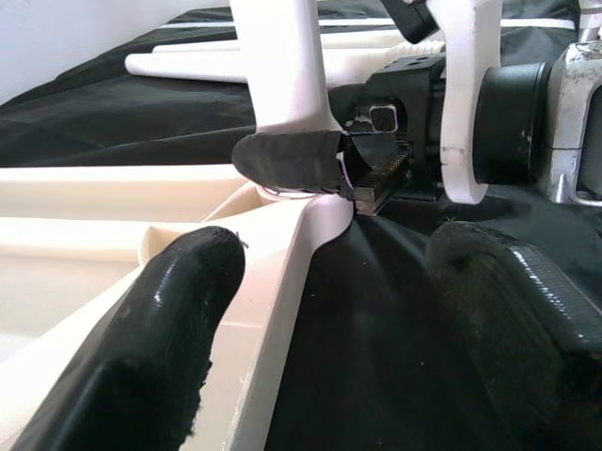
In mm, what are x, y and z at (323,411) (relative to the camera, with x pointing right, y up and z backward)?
(8, -76, -154)

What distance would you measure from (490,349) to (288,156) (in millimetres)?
110

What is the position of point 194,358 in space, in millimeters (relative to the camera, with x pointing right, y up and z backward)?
(-19, -24, -67)

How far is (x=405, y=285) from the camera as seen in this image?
19.1 cm

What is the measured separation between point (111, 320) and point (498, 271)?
0.069 m

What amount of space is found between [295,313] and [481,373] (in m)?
0.114

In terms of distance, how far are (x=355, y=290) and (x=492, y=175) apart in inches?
3.45

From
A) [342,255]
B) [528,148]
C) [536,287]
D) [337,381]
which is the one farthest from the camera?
[342,255]

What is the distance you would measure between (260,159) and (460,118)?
8.4 cm

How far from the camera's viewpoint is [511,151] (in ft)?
0.421

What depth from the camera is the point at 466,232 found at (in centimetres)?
8.4

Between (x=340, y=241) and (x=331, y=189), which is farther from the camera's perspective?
(x=340, y=241)

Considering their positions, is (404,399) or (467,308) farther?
(404,399)

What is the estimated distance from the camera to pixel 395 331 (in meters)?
0.174

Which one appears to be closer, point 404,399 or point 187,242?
point 187,242

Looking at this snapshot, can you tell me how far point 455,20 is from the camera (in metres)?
0.121

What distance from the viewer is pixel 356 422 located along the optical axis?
149 millimetres

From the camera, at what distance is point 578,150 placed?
0.120 m

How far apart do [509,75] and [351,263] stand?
116mm

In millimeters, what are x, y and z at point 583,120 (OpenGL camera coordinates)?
(86, 32, -116)

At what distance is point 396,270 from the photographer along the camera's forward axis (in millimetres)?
199

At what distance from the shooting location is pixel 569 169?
4.84 inches

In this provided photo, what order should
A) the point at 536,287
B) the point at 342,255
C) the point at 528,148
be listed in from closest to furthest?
the point at 536,287
the point at 528,148
the point at 342,255
